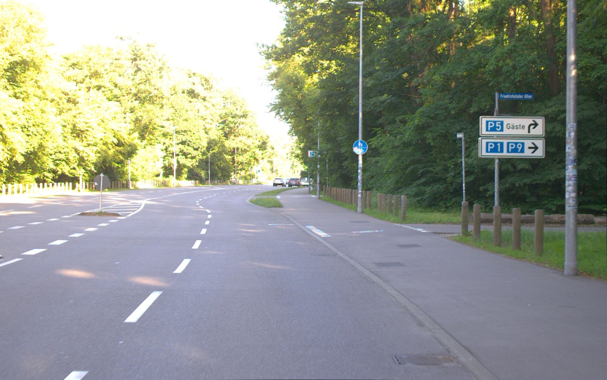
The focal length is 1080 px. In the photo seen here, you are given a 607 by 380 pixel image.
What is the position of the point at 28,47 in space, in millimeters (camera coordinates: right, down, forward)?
(-17778, -8947, 70647)

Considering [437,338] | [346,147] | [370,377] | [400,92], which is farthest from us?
[346,147]

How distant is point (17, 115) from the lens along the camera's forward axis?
67.8m

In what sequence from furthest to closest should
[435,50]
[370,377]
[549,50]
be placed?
[435,50] > [549,50] > [370,377]

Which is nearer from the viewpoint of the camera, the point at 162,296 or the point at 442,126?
the point at 162,296

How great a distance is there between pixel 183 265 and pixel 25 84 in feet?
193

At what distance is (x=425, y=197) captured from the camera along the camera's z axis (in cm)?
4419

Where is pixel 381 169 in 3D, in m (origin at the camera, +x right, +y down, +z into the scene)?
(4.00, -0.83, 54.53)

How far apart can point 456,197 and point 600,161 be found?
6.61 meters

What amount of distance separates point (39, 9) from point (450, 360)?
66.2 meters

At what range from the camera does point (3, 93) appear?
68.0 m

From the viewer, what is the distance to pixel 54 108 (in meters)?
76.5

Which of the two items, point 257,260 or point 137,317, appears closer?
point 137,317

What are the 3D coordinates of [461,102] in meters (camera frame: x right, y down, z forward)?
(6.29, -3.28, 42.63)

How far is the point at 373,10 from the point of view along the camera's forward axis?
5425cm

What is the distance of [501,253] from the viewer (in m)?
21.7

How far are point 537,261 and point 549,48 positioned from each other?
2574cm

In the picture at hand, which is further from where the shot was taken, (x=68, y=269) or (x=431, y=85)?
(x=431, y=85)

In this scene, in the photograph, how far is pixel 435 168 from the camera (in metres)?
44.4

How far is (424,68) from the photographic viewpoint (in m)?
48.4

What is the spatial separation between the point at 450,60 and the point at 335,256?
25.8m

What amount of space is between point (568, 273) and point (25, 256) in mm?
9841

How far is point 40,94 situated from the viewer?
7565 centimetres
